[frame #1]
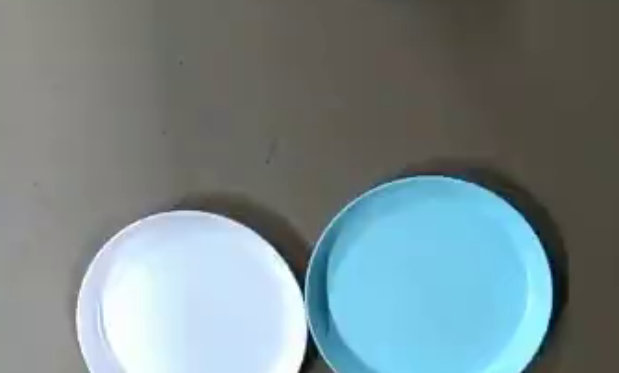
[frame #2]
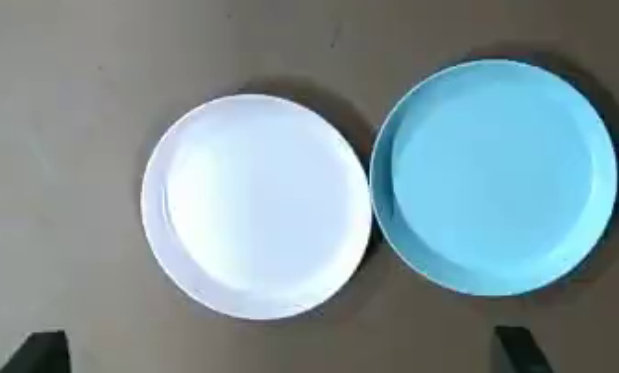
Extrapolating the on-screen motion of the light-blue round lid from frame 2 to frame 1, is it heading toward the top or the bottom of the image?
the bottom
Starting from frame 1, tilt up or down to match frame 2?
down
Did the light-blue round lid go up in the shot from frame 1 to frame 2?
yes
